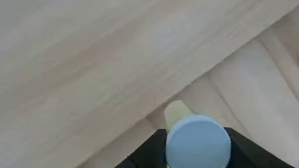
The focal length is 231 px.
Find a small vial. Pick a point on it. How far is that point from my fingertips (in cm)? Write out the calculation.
Where the fingertips would meet: pixel (193, 138), depth ≈ 10.9 cm
Small vial: pixel (197, 146), depth ≈ 9.1 cm
Ahead = object depth − fingertip depth = 9.1 − 10.9 = -1.8 cm
Right of the fingertips ≈ 0.0 cm
Down from the fingertips ≈ 0.0 cm
Distance = √(ahead² + right² + down²) = √((-1.8)² + 0.0² + 0.0²) = 1.8 cm
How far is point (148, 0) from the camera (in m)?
0.172
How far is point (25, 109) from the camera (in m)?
0.175
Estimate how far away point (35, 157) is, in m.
0.177
